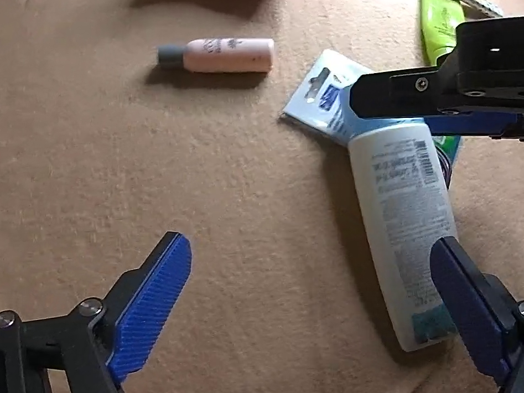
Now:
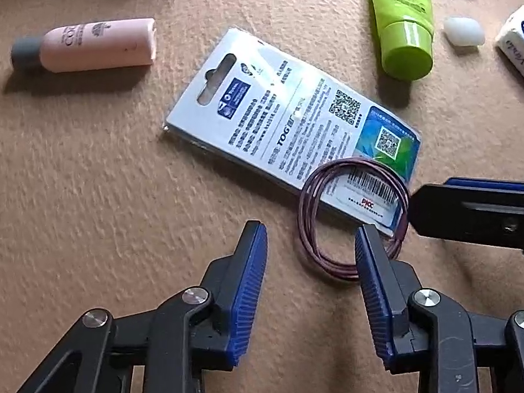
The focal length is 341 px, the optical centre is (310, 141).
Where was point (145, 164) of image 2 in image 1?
[267, 138]
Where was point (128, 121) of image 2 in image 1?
[254, 109]
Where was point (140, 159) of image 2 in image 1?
[264, 135]
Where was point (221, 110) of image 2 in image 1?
[321, 105]
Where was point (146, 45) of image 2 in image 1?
[268, 57]
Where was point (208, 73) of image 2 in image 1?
[311, 80]
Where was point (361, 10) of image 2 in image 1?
[415, 40]
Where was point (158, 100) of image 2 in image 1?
[275, 96]
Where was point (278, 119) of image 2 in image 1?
hidden
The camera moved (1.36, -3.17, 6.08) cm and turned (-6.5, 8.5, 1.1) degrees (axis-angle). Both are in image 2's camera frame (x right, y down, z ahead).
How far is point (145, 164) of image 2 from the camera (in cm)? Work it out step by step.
Same point in image 1: (267, 138)
Lens distortion: too large to triangulate
Depth ≈ 12.5 cm
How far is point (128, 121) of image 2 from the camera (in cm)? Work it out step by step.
Same point in image 1: (254, 109)
Lens distortion: too large to triangulate
Depth ≈ 12.9 cm
